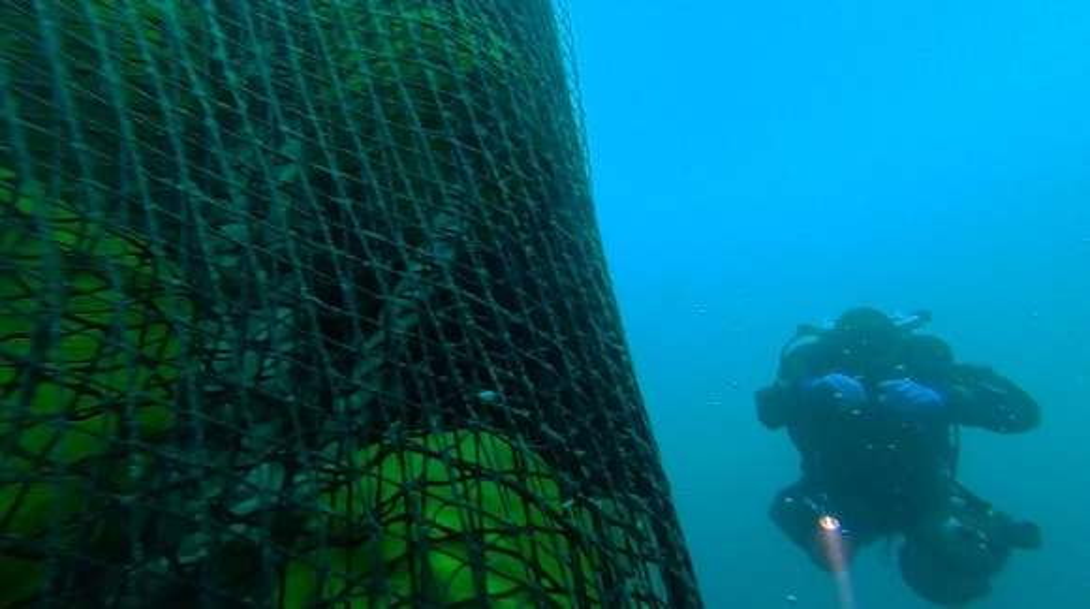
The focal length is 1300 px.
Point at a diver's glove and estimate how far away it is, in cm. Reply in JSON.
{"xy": [914, 401], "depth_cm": 296.4}
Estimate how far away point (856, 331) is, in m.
3.25
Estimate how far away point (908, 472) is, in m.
3.09
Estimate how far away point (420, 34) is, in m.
1.58
